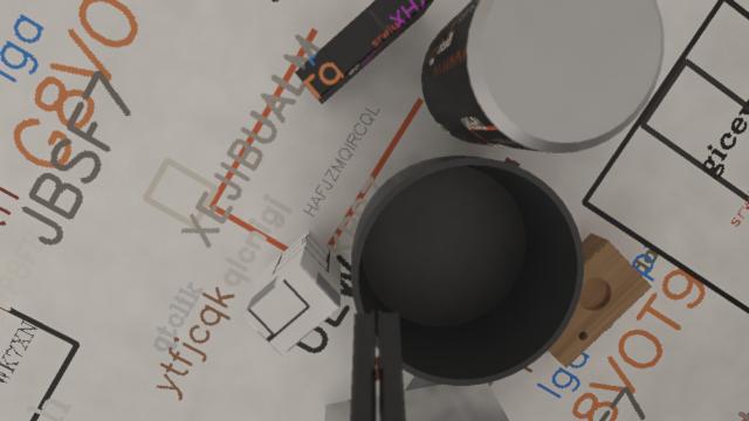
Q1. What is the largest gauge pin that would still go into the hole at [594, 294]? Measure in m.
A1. around 0.020 m

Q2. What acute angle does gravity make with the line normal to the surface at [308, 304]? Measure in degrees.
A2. around 0 deg

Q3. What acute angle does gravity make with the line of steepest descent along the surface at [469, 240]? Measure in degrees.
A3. around 90 deg

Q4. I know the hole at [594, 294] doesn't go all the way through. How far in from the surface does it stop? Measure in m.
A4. around 0.005 m

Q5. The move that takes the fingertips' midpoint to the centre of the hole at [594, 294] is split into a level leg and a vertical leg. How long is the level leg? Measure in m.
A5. around 0.145 m

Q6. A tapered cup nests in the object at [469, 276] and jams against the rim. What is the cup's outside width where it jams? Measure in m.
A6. around 0.107 m

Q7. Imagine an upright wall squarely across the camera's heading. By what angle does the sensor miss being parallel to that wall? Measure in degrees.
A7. around 80 deg

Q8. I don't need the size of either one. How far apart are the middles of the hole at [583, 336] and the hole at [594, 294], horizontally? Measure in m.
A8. around 0.026 m

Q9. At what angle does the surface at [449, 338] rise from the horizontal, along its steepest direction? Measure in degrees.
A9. around 84 deg

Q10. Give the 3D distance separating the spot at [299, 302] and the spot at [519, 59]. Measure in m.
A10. around 0.135 m

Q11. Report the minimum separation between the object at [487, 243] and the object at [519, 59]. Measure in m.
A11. around 0.006 m

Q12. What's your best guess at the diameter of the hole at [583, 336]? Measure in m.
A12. around 0.006 m

